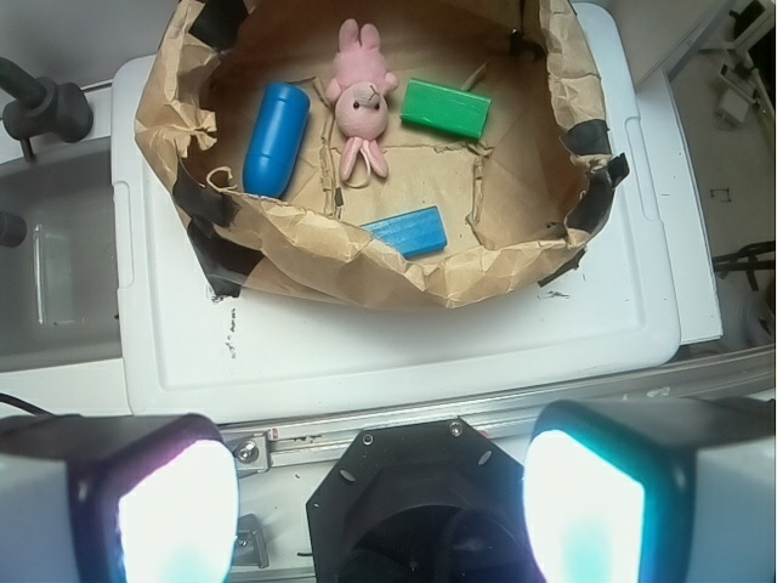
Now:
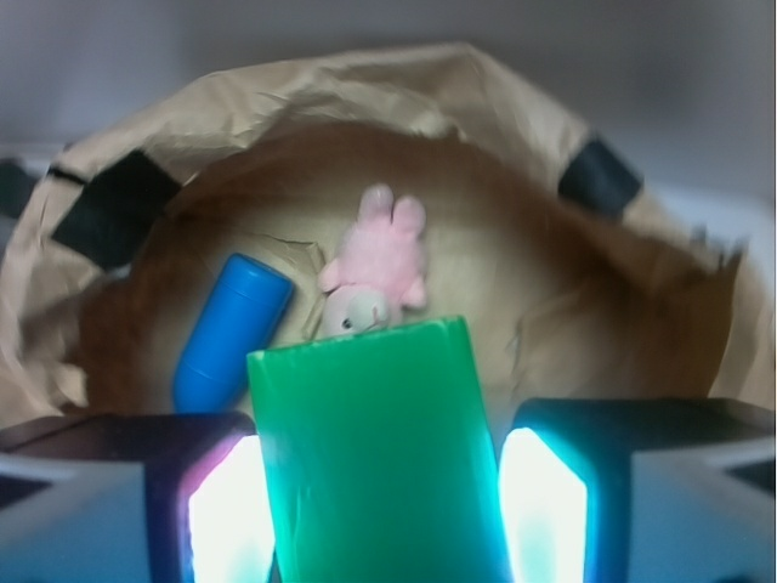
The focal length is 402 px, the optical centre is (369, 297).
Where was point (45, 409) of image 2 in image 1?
[196, 132]
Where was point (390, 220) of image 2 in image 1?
[360, 43]
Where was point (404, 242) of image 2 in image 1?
[373, 52]
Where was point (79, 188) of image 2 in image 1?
[203, 3]
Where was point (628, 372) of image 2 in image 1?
[532, 108]
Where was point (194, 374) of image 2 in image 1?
[261, 163]
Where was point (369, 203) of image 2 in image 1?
[346, 30]
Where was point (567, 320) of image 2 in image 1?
[486, 88]
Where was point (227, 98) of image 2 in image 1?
out of view
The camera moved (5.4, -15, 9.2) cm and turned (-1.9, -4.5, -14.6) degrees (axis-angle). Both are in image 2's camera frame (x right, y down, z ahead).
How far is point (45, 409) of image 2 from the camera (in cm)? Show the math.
In image 1: (196, 132)
Lens distortion: too large to triangulate
Depth by eye: about 12.1 cm
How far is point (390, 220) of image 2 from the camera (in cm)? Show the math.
In image 1: (360, 43)
Lens distortion: too large to triangulate
Depth by eye: about 18.2 cm
